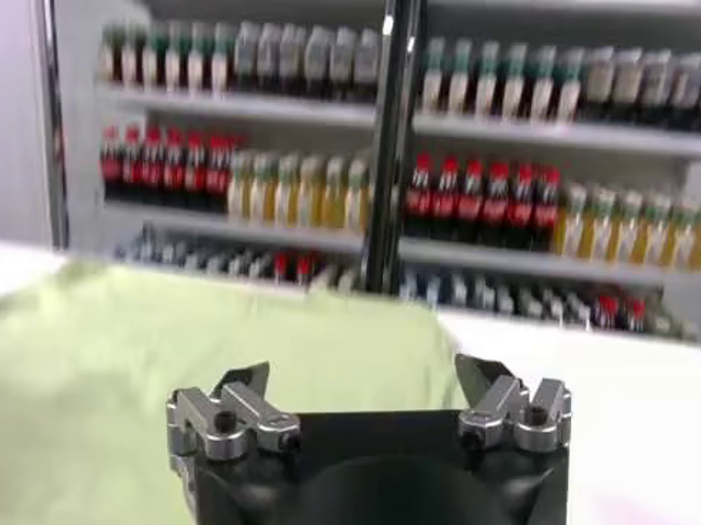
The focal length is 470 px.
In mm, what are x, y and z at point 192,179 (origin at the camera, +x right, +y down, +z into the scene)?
(-487, -256, 1458)

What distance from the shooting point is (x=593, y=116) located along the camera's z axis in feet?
4.24

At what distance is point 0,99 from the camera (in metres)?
2.17

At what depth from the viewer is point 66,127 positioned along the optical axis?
2142mm

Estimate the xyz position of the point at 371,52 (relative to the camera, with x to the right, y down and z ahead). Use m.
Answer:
(0.061, -0.593, 1.337)

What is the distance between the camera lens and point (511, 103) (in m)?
1.30

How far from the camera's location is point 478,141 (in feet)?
5.10

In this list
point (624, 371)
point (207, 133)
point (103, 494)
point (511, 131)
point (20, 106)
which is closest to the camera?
point (103, 494)

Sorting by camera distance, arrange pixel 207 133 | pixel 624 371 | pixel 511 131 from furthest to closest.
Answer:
pixel 207 133 > pixel 511 131 > pixel 624 371

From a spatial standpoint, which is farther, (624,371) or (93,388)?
(624,371)

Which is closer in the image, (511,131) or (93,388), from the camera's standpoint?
(93,388)

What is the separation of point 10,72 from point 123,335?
2.25 metres

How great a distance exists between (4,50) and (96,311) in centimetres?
220.0

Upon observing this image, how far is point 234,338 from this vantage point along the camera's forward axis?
0.54 metres

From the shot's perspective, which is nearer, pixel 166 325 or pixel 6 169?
pixel 166 325

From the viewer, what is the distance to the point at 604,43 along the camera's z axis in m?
1.47

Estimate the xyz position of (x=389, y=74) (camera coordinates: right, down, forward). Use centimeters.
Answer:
(9.8, -47.5, 120.1)

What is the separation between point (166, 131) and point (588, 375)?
1.44 m

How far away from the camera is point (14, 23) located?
206.0 cm

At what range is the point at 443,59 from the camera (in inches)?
51.89

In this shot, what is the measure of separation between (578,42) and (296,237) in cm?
108.2

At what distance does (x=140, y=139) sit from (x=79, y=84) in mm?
861

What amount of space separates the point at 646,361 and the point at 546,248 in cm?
81.5
